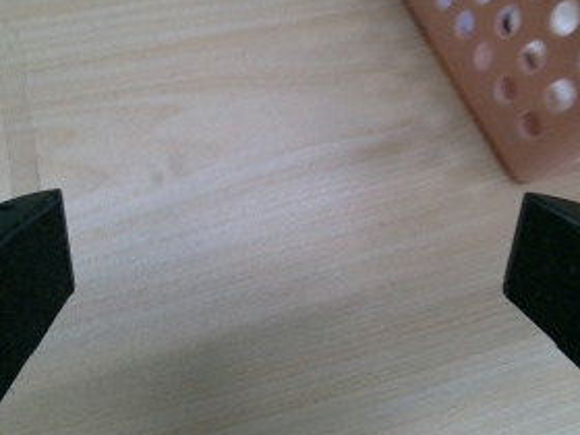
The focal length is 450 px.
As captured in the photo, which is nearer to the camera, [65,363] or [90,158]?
[65,363]

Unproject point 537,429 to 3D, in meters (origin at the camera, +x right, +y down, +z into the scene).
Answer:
(0.073, 0.063, 0.140)

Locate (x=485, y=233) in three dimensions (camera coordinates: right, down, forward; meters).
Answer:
(0.068, 0.005, 0.162)

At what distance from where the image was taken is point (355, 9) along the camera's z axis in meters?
0.20

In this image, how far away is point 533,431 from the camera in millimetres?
139

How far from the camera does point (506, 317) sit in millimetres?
152

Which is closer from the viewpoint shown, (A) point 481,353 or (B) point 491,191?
(A) point 481,353

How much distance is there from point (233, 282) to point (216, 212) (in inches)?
0.99

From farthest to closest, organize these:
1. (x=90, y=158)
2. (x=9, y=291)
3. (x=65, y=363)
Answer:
(x=90, y=158), (x=65, y=363), (x=9, y=291)

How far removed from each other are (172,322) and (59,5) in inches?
5.60

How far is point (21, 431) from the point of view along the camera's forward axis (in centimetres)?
12.1

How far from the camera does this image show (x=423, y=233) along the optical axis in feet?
0.52

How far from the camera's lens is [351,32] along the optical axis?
0.19 metres

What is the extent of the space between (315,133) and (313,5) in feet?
0.21

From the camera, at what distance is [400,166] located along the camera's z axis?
16.8 centimetres

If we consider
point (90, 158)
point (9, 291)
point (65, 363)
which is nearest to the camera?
point (9, 291)

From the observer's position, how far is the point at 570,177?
0.574ft

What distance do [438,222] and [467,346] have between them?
1.65 inches

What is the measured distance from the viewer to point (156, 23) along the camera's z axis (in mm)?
181

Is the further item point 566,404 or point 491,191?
point 491,191

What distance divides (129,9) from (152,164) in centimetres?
7.6

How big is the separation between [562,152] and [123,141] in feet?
0.48

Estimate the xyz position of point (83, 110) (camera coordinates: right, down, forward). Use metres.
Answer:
(-0.077, -0.040, 0.162)
